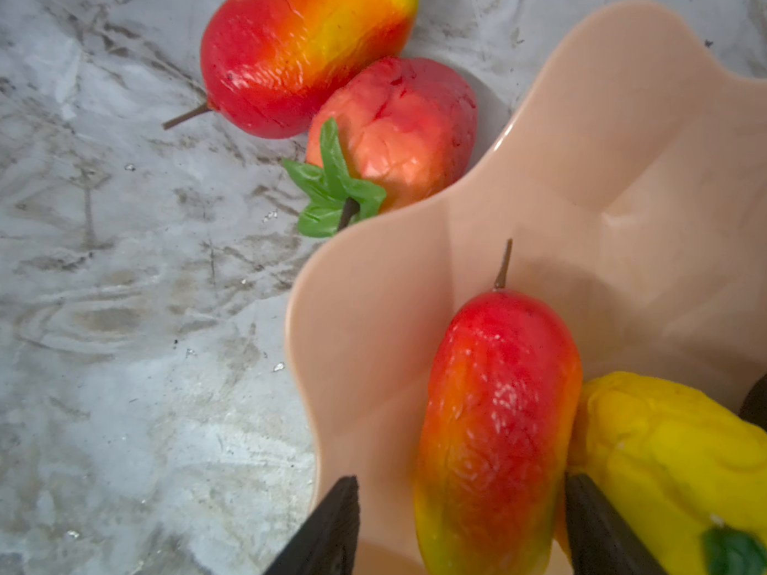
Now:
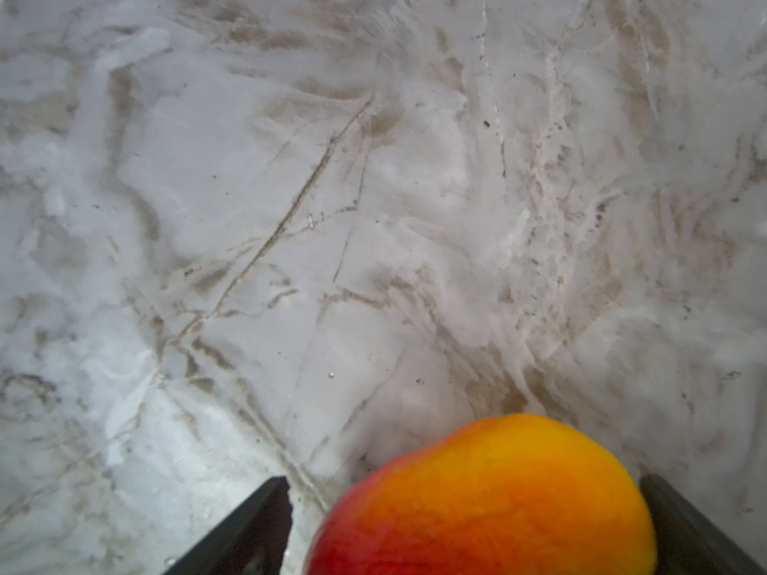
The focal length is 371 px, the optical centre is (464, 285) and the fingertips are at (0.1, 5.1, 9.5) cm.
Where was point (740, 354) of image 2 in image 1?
out of view
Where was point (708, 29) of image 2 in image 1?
out of view
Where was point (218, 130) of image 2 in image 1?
out of view
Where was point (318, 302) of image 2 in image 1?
out of view
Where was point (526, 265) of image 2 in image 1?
out of view
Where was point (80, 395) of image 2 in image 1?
[28, 80]
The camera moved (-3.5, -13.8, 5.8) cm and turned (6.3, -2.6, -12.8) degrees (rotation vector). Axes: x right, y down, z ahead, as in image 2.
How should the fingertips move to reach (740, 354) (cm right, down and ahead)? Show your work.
Same point in image 1: out of view, so can't triangulate
Depth ≈ 12.2 cm
Right of the camera ≈ 9.1 cm
Down from the camera ≈ 2.1 cm
Offset = (right, down, depth) − fingertips = (9.1, 2.1, 12.2) − (0.1, 5.1, 9.5) = (9.0, -3.0, 2.7) cm
If I closed now, would that point be between the fingertips? no
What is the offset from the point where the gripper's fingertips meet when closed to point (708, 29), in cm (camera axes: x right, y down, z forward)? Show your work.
Same point in image 1: out of view, so can't triangulate
Depth ≈ 14.3 cm
Right of the camera ≈ 9.4 cm
Down from the camera ≈ -9.2 cm
Offset = (right, down, depth) − fingertips = (9.4, -9.2, 14.3) − (0.1, 5.1, 9.5) = (9.3, -14.3, 4.8) cm
If I closed now, would that point be between the fingertips? no
